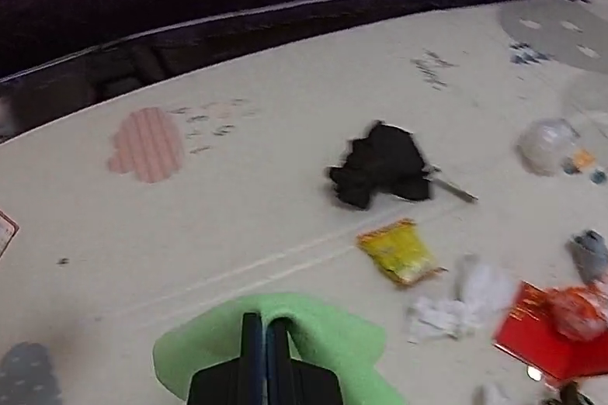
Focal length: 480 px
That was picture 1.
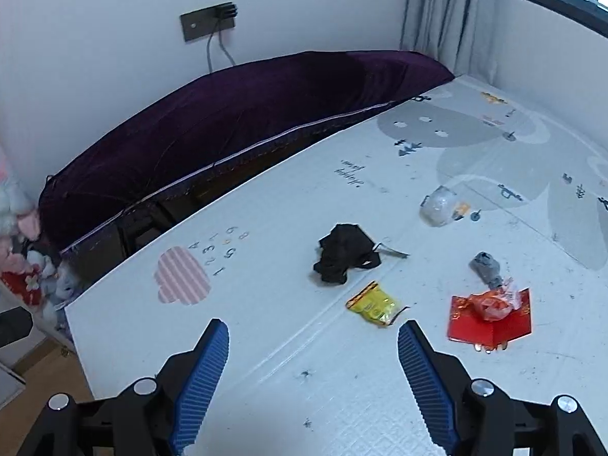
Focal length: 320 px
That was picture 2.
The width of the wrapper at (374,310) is 54 mm.
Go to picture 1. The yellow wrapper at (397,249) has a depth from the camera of 474 mm.
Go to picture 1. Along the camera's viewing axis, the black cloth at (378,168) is 504 mm out.
